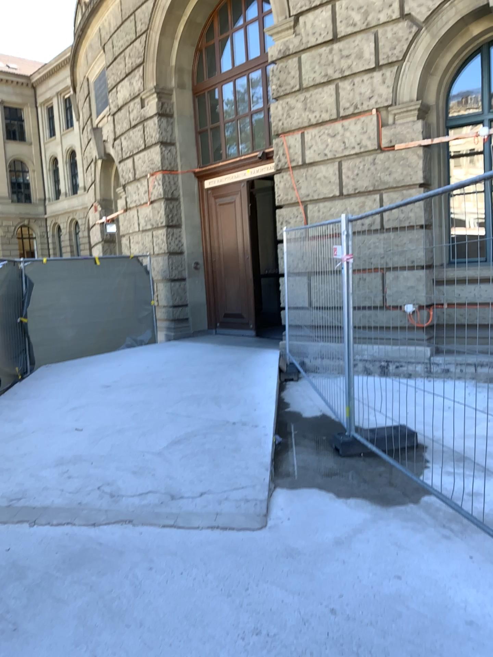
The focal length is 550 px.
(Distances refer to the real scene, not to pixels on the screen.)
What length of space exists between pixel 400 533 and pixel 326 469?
3.60ft

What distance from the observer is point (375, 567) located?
110 inches

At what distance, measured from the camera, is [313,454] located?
4527 millimetres

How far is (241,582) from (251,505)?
2.86ft

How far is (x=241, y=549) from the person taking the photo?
3059mm

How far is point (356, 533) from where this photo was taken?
3.18 m

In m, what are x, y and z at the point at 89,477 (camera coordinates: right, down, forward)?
(-1.18, 1.13, 4.12)

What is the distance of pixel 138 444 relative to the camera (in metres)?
4.78

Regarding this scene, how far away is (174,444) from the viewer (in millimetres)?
4742

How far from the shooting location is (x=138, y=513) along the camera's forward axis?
11.6ft

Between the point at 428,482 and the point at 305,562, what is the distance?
1.44 m

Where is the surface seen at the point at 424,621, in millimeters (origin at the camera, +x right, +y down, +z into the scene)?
(752, 1258, 2350)

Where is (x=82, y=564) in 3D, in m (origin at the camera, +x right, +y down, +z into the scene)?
(-0.88, 1.27, 2.94)

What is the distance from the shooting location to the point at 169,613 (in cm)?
247

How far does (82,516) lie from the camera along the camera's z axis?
3537 millimetres
